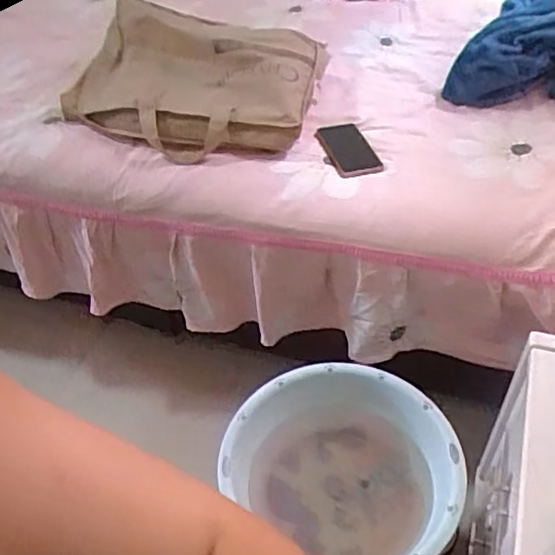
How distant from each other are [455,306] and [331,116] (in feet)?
1.352

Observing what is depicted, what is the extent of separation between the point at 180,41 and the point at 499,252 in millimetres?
669

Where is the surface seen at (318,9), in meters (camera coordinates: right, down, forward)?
(0.088, -0.573, 1.303)

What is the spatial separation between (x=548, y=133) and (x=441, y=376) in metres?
0.478

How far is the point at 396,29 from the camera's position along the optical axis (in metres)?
1.273

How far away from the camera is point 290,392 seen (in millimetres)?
881

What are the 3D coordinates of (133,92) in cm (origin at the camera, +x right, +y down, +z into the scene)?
(-27.3, -35.1, 115.9)

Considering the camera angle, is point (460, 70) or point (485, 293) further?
point (460, 70)

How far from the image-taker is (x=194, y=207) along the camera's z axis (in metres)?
1.004

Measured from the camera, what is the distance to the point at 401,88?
45.36 inches

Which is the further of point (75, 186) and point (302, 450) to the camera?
point (75, 186)

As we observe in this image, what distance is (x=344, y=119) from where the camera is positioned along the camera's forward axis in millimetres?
1102

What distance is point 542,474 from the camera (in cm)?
80.3

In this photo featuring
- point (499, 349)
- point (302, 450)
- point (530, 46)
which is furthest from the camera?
point (530, 46)

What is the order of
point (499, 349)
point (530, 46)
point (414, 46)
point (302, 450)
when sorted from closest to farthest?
point (302, 450)
point (499, 349)
point (530, 46)
point (414, 46)

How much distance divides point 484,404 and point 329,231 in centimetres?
42.8

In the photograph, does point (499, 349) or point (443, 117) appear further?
point (443, 117)

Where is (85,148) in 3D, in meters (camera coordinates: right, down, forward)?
(-0.328, -0.220, 1.046)

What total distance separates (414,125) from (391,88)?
0.411ft

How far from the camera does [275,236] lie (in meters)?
0.965

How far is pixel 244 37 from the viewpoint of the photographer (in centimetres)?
107.5

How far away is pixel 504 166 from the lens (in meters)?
0.991

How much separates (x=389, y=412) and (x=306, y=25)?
2.909ft
